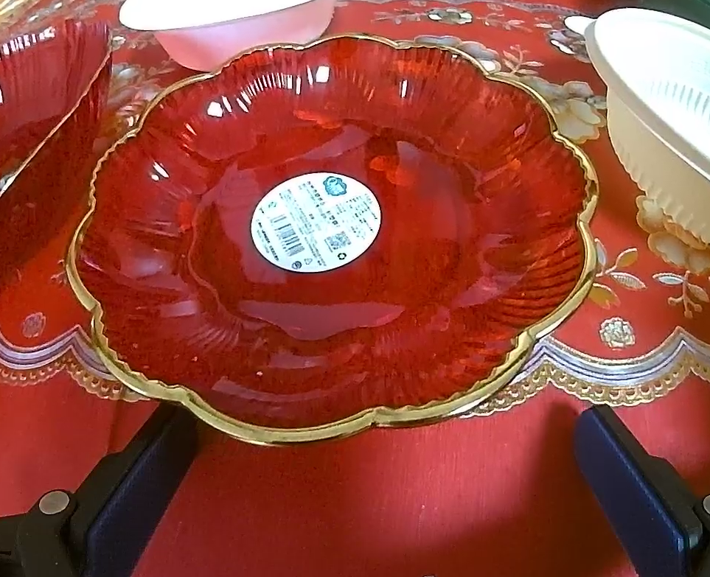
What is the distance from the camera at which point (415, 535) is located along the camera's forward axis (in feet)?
0.320

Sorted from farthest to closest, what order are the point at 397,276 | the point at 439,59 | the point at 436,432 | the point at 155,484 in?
the point at 439,59
the point at 397,276
the point at 436,432
the point at 155,484

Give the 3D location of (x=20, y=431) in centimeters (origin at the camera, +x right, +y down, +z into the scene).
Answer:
(-11.0, 4.6, 11.4)

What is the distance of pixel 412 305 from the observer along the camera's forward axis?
128 mm

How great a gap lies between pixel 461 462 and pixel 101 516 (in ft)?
0.274

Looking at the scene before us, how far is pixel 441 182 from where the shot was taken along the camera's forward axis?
152 mm

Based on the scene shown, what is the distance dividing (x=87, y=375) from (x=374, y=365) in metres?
0.091

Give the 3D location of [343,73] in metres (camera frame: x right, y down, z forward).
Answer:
(-0.005, -0.085, 0.166)

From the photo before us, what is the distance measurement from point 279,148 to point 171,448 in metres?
0.115

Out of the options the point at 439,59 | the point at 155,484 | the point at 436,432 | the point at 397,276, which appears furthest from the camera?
the point at 439,59

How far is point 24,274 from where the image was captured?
0.148 metres

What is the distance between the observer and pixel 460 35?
22.4cm

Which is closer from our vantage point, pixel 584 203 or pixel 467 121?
pixel 584 203

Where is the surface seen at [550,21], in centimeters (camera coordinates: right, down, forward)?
(12.4, -17.5, 24.0)

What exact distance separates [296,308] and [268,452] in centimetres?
4.2

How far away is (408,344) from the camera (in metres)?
0.117

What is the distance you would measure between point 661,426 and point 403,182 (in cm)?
11.5

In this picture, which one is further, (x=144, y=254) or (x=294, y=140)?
(x=294, y=140)

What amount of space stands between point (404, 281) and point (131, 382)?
8.0 centimetres

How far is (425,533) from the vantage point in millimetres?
98

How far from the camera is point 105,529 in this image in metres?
0.065

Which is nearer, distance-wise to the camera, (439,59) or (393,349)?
(393,349)

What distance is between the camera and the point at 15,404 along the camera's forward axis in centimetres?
11.9
